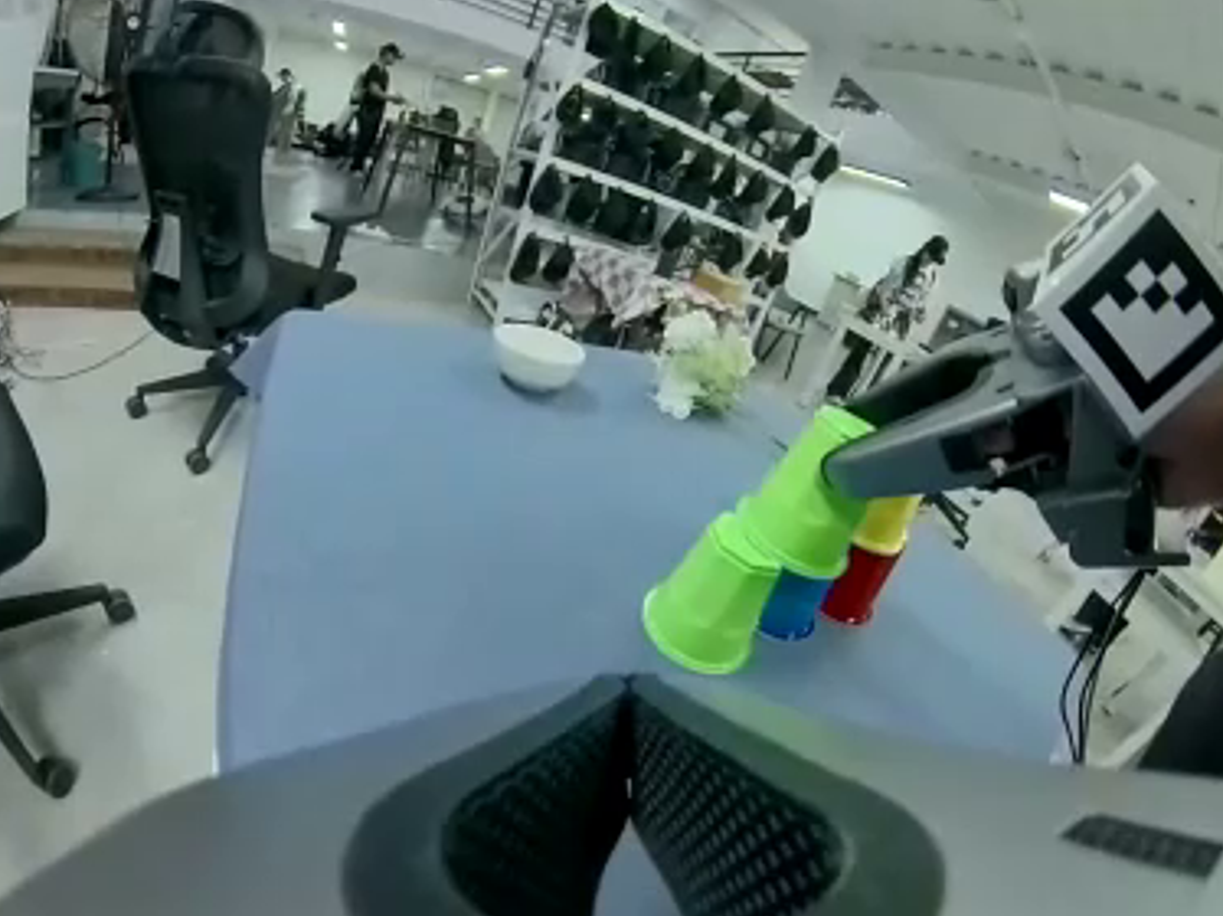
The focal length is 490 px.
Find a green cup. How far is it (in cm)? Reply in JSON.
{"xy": [704, 610], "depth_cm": 26.7}
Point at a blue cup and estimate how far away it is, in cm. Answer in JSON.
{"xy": [789, 610], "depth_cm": 31.0}
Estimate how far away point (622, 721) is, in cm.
9.9
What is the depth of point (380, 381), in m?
0.43
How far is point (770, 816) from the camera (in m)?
0.06
